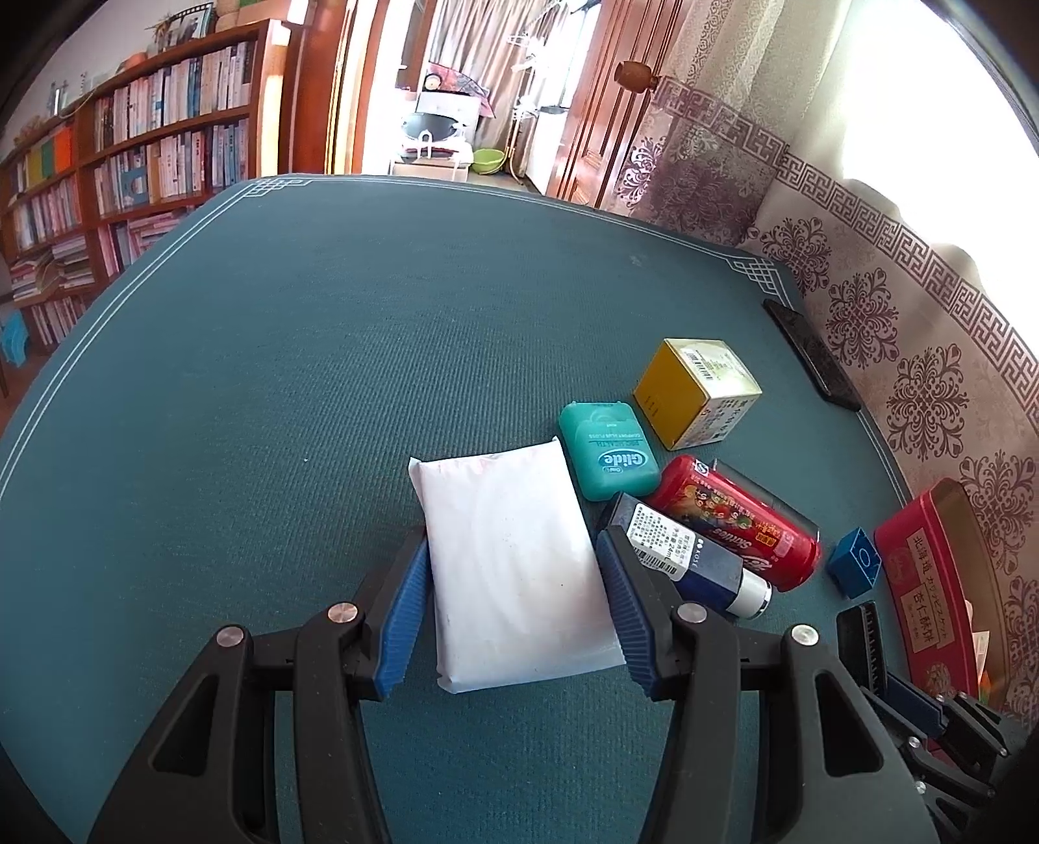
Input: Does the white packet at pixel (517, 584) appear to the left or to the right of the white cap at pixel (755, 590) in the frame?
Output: left
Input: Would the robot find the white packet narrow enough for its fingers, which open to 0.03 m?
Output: no
